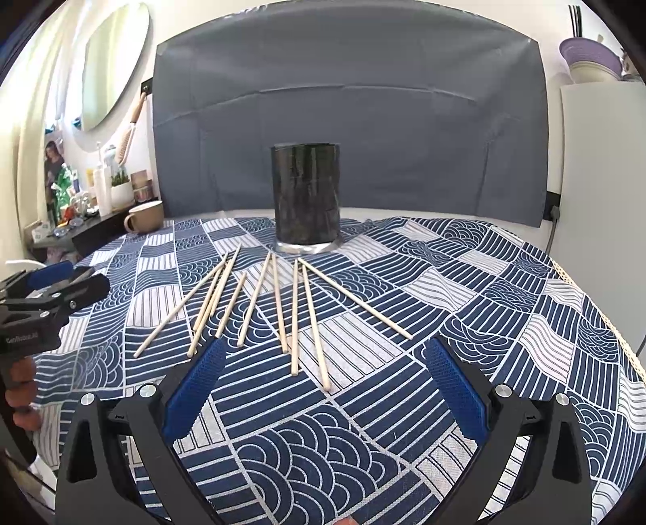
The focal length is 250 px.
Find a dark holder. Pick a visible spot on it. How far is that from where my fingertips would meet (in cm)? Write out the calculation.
Where the fingertips would meet: at (324, 337), depth ≈ 12.9 cm
Dark holder: at (307, 198), depth ≈ 34.6 cm
Forward = object depth - fingertip depth = 34.6 - 12.9 = 21.7 cm
Right of the fingertips ≈ -2.3 cm
Down from the fingertips ≈ -13.7 cm
Straight-line distance = √(forward² + right² + down²) = √(21.7² + (-2.3)² + (-13.7)²) = 25.8 cm
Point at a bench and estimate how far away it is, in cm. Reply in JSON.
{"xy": [505, 307], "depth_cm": 23.0}
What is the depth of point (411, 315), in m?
0.233
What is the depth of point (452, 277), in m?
0.300
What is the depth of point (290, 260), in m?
0.350
